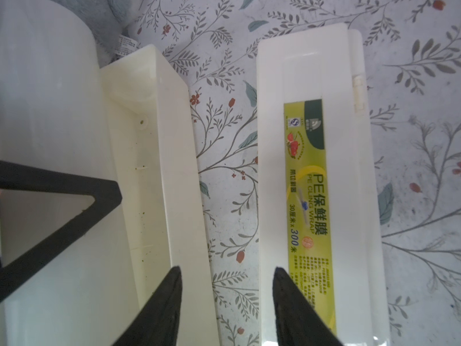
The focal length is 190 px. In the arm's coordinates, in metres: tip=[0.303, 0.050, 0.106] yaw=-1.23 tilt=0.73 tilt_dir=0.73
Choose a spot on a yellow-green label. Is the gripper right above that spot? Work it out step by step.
Yellow-green label: pixel (309, 229)
Where the gripper would land: (260, 248)
Offset right in the picture ≈ 0.043 m
Offset up in the picture ≈ 0.019 m
Picture right, in the arm's axes = (cos(yaw), sin(yaw)) = (cos(-1.23), sin(-1.23)) = (0.334, -0.942)
Picture up, in the arm's axes = (-sin(yaw), cos(yaw)) = (0.942, 0.334)
Move = offset right × picture right + offset up × picture up = 0.043 × (0.334, -0.942) + 0.019 × (0.942, 0.334) = (0.032, -0.034) m
Goal = tip + move = (0.303, 0.050) + (0.032, -0.034) = (0.335, 0.016) m
Length of the move = √(0.032² + (-0.034)²) = 0.047 m
Lined up (within 0.02 m)? 0.047 ≥ 0.02, so no
